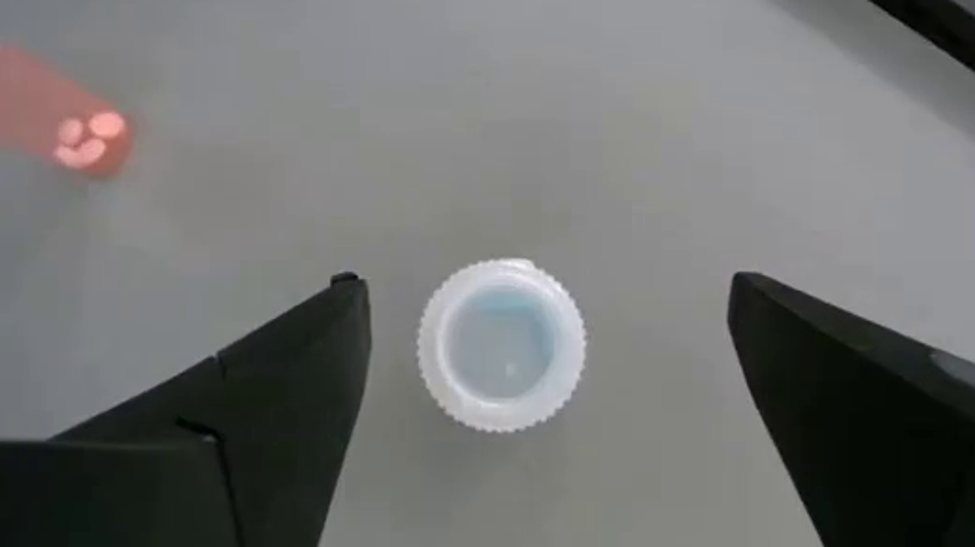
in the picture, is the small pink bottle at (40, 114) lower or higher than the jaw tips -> Higher.
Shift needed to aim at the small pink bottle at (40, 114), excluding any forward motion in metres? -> 0.128 m left and 0.022 m up.
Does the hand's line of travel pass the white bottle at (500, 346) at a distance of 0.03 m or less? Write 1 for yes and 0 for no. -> 1
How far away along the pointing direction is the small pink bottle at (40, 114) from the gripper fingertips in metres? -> 0.056 m.
